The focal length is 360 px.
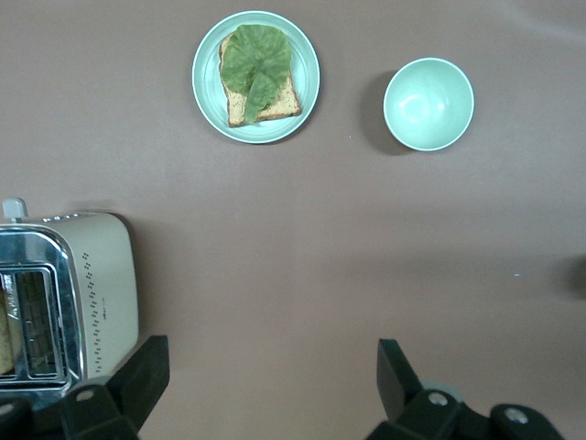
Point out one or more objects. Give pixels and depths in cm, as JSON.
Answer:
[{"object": "plate", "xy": [209, 77], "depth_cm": 55.7}, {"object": "toaster", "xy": [68, 294], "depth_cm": 43.5}]

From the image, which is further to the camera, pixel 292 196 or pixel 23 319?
pixel 292 196

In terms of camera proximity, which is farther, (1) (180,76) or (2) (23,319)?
(1) (180,76)

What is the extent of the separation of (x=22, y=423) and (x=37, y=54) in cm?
66.2

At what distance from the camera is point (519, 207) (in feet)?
1.969

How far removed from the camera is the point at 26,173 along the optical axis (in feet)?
1.931

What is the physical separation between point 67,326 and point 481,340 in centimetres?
65.2

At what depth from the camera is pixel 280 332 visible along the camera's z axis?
2.056 ft

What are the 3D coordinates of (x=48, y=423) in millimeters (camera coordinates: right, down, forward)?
(-70, 57, 100)

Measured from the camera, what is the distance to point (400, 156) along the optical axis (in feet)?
1.930

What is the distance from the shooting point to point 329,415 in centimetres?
64.7

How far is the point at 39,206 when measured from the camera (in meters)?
0.596

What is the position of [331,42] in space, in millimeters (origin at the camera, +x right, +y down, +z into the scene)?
(58, -290, 564)

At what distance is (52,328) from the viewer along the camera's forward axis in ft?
1.473

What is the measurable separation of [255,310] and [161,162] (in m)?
0.297

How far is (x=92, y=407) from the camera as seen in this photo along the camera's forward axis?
0.327ft

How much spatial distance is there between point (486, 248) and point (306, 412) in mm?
434
